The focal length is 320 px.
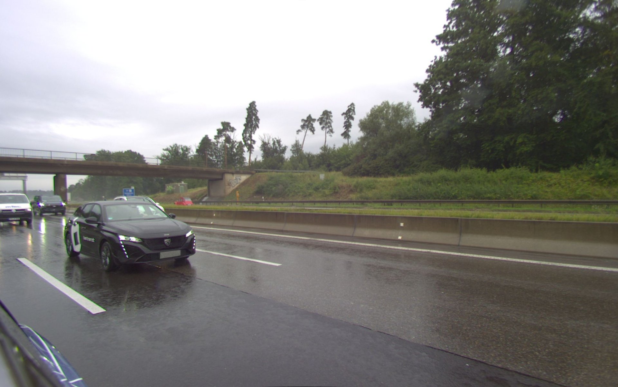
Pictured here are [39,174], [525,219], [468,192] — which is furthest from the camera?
[39,174]

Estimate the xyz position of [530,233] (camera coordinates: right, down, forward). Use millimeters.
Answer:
(5679, 1015, 8062)

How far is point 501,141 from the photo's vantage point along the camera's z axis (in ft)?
120

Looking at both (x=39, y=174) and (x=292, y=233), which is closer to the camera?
(x=292, y=233)

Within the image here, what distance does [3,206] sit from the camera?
63.7 ft

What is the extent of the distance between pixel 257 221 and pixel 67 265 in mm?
7625

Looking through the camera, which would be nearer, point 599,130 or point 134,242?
point 134,242

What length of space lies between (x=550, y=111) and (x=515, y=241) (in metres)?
34.8

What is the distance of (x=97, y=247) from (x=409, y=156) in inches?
1879

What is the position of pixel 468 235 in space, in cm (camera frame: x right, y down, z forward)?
(458, 118, 897)

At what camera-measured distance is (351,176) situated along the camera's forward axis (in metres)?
54.0

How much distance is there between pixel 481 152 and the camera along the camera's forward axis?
40.8m

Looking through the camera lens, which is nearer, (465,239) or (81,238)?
(81,238)

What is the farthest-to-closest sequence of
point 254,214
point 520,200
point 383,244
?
point 520,200
point 254,214
point 383,244

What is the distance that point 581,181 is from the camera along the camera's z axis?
27.8m

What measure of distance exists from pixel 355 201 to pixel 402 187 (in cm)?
615

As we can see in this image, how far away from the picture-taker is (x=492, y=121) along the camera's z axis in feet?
118

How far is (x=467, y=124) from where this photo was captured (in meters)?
38.9

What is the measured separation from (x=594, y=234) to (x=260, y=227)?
11.2m

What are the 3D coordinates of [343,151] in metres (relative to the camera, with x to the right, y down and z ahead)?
(9.68, -9.63, 78.56)

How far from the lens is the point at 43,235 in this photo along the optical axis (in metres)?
14.1

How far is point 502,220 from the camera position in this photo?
849 centimetres

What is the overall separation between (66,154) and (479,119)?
170 feet
